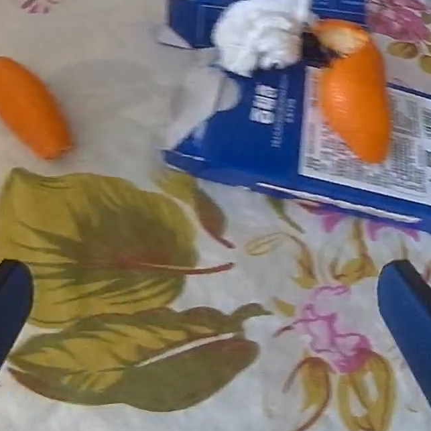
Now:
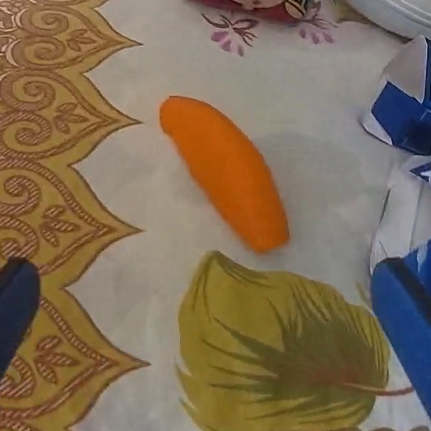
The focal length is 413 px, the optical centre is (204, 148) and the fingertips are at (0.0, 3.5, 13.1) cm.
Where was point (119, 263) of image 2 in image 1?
out of view
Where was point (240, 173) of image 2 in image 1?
[24, 101]
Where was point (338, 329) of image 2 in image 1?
[131, 214]
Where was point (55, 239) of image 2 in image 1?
out of view
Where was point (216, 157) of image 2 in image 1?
[12, 96]
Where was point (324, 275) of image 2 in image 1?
[116, 170]
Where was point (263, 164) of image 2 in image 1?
[47, 91]
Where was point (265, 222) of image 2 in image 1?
[47, 133]
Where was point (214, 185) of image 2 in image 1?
[13, 118]
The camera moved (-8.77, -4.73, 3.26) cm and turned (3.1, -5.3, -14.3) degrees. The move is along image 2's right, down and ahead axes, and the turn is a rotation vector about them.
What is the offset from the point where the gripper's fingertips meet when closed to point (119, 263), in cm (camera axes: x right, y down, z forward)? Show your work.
Same point in image 1: out of view, so can't triangulate
Estimated depth ≈ 17.1 cm
Right of the camera ≈ -3.7 cm
Down from the camera ≈ 5.0 cm
Offset = (right, down, depth) - fingertips = (-3.7, 5.0, 17.1) - (0.0, 3.5, 13.1) = (-3.7, 1.5, 4.0) cm
Would the fingertips close on that exact spot? no
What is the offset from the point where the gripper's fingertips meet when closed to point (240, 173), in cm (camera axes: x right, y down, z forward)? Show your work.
Same point in image 1: (24, 101)
Lens distortion: too large to triangulate
Estimated depth ≈ 18.9 cm
Right of the camera = (x - centre x) * depth / focal length = (240 - 204) * 18.9 / 413 = 1.6 cm
Down from the camera = (y - centre y) * depth / focal length = (173 - 148) * 18.9 / 413 = 1.1 cm
Offset = (right, down, depth) - fingertips = (1.6, 1.1, 18.9) - (0.0, 3.5, 13.1) = (1.6, -2.4, 5.8) cm
Would the fingertips close on that exact spot? no
